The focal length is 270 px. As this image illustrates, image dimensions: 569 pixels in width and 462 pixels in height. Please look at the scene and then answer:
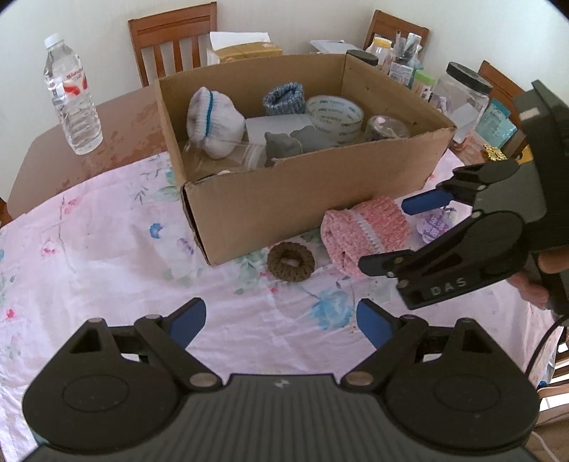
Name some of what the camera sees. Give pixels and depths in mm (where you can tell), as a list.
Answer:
- tape roll (334, 114): 371 mm
- brown woven ring (290, 262)
- cardboard box (320, 203): 227 mm
- pink knit roll (364, 231): 228 mm
- blue knit roll (282, 98): 309 mm
- tissue box (245, 50): 402 mm

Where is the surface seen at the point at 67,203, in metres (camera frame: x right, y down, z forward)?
(-0.284, -0.047, 0.264)

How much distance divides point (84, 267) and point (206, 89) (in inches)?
9.80

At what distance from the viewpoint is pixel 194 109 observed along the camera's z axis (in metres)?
0.29

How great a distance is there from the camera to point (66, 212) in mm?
256

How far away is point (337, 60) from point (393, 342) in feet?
1.33

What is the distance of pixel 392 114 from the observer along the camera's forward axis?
12.41 inches

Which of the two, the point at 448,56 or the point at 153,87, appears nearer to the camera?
the point at 153,87

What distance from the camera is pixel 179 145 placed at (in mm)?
333

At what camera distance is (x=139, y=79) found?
0.92 meters

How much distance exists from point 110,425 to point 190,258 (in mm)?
213

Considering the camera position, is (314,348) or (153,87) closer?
(314,348)

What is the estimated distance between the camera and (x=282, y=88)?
29.5 cm

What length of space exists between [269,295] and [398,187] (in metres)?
0.19

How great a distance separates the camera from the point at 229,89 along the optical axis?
30.9 cm

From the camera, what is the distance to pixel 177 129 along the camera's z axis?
0.32m

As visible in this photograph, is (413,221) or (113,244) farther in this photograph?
(413,221)

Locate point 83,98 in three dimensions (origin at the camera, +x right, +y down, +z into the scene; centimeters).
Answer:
(-30.3, -21.5, 27.7)
